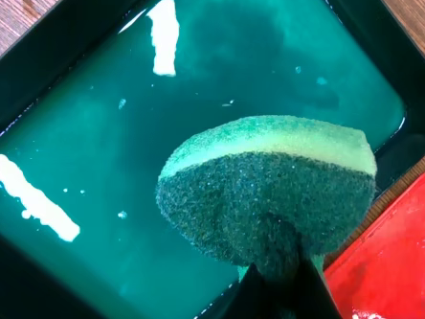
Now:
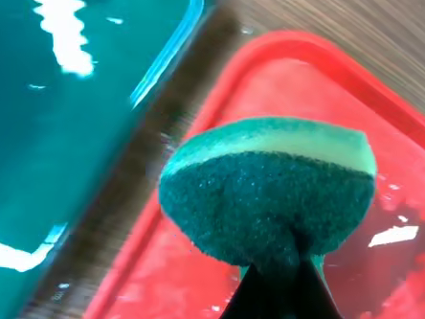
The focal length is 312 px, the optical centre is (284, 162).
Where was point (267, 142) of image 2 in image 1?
moved
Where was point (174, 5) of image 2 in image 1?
[382, 119]
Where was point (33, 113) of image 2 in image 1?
hidden
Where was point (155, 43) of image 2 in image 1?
hidden
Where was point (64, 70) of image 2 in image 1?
hidden
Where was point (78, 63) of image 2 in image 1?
hidden
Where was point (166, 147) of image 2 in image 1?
hidden
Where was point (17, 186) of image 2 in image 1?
hidden
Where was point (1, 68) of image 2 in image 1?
hidden
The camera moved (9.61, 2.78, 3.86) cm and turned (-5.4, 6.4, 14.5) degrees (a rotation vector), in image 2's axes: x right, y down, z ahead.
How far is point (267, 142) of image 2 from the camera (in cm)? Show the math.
Match in image 1: it moved, so can't triangulate
Depth ≈ 7.5 cm
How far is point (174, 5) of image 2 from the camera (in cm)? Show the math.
Match in image 1: (382, 119)
Lens distortion: small
Corrected for the turn = (382, 119) rotated by (5.4, -6.4, -14.5) degrees = (329, 71)
Shift in x = 329 − 174 = 155 px
Pixels from centre = 329 − 284 = 45 px
Depth = (focal length × move right − pixels from centre × move ahead) / shift = (312 × 9.61 − 45 × 3.86) / 155 = (2998.32 − 173.7) / 155 = 2824.62 / 155 = 18.2 cm
